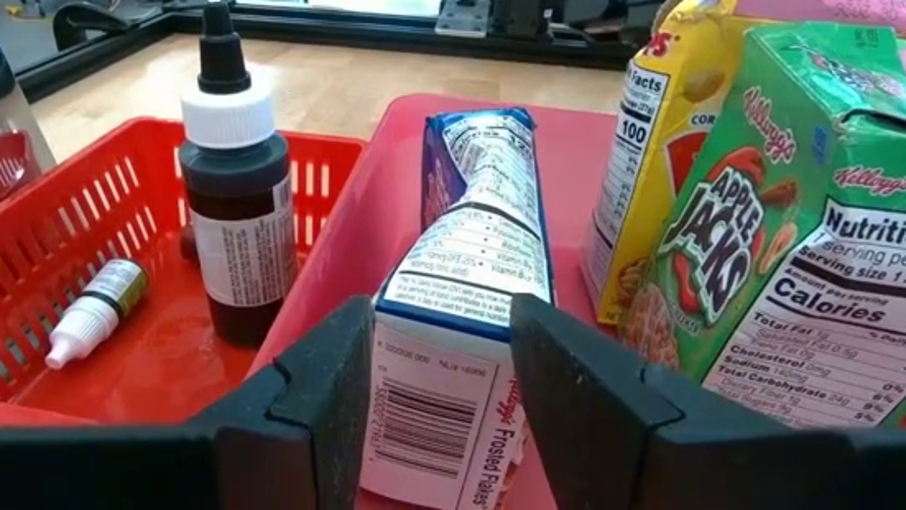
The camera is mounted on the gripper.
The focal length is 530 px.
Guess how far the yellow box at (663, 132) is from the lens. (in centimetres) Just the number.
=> 17.2
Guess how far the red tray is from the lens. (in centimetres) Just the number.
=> 17.5
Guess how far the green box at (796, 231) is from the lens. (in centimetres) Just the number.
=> 10.4
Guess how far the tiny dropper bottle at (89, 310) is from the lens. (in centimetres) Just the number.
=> 19.1
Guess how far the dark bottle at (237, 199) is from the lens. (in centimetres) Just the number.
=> 16.0
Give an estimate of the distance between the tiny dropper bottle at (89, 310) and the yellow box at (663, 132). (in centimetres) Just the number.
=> 20.7
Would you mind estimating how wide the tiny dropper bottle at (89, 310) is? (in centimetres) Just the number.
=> 1.8
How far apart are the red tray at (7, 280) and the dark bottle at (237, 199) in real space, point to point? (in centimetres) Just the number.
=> 8.7
